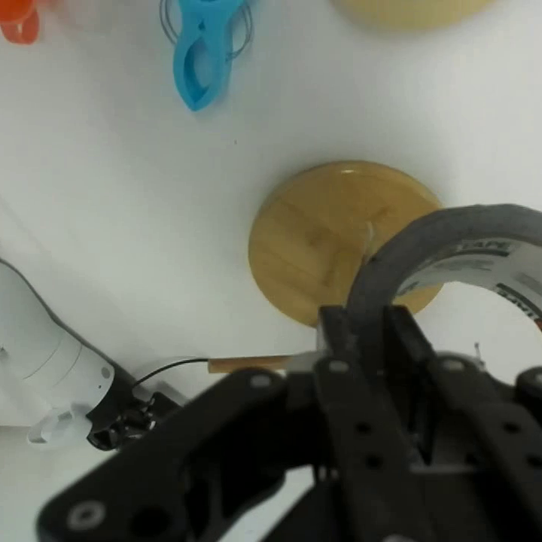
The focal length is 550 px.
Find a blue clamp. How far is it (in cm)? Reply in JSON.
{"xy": [194, 95], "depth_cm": 37.4}
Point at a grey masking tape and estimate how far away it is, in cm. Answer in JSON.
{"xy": [509, 249], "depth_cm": 17.5}
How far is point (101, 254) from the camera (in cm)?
53.5
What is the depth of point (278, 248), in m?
0.454
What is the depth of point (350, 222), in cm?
42.1
